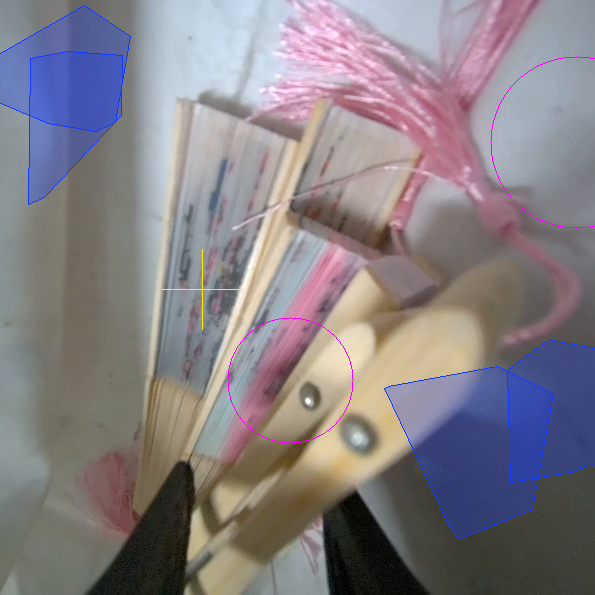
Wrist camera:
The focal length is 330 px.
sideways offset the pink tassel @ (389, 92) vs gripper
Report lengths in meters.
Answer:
0.029 right
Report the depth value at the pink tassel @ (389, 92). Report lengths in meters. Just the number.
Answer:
0.077
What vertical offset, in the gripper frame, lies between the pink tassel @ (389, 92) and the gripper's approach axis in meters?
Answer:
0.092 up
